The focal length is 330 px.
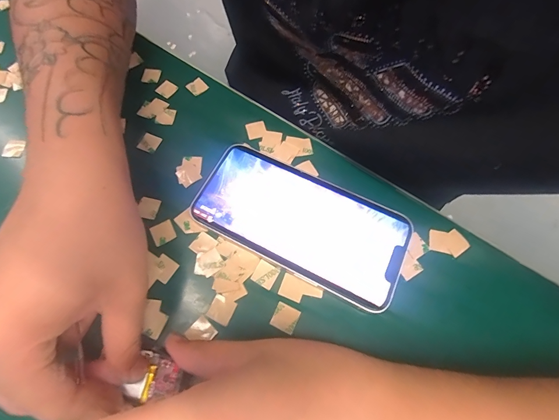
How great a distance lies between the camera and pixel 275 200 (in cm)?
23.7

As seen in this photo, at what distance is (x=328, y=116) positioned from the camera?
270mm

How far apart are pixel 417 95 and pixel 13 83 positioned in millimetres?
331

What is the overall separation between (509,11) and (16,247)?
0.227 m

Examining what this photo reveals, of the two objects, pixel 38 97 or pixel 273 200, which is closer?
pixel 38 97

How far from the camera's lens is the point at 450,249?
23.9 cm

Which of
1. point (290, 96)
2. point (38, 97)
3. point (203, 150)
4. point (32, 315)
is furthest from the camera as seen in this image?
point (290, 96)

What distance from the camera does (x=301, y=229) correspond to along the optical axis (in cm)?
23.0

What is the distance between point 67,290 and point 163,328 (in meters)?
0.084

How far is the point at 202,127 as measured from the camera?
0.264m

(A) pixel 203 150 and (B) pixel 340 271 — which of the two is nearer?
(B) pixel 340 271

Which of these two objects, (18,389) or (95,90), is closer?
(18,389)

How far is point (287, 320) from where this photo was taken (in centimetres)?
21.4

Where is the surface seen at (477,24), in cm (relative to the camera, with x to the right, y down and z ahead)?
(8.6, -8.2, 14.3)

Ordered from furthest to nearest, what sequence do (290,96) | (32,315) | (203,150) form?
(290,96) → (203,150) → (32,315)

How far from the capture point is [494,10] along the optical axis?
0.135 meters

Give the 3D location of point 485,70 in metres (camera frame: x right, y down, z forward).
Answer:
(0.097, -0.066, 0.156)

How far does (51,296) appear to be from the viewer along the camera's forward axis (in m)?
0.132

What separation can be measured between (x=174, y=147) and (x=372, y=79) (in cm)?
15.8

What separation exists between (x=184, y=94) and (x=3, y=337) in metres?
0.215

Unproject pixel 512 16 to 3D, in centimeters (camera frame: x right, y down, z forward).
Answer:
(9.4, -7.9, 13.3)

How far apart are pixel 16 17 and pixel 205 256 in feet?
0.663

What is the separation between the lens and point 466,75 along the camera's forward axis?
16.5 cm
